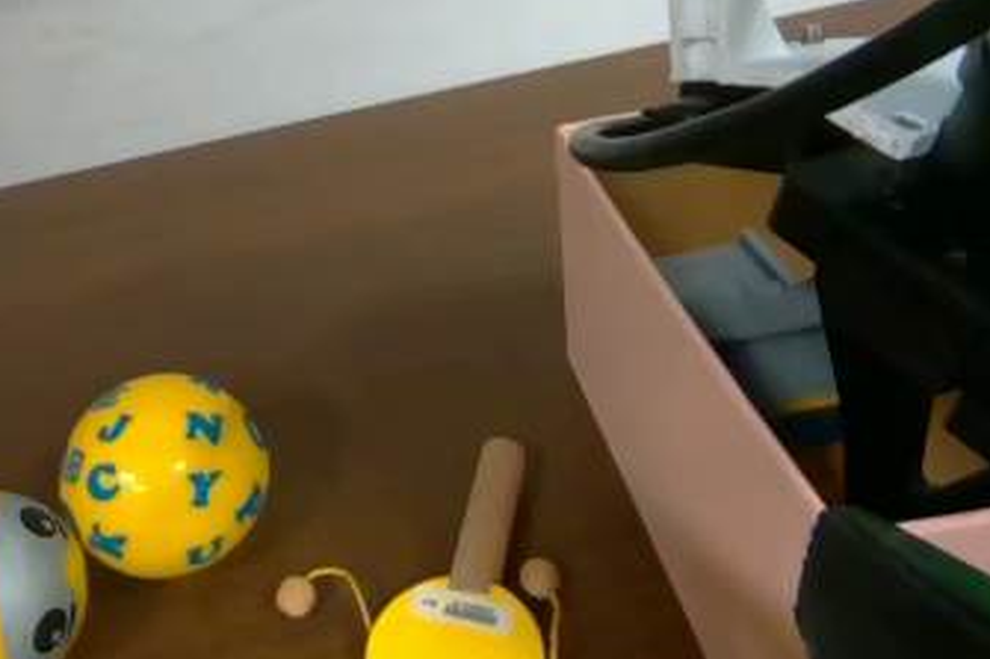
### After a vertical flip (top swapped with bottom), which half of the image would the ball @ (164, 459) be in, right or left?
left

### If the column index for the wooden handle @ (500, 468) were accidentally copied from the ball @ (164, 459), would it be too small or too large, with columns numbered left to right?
too small

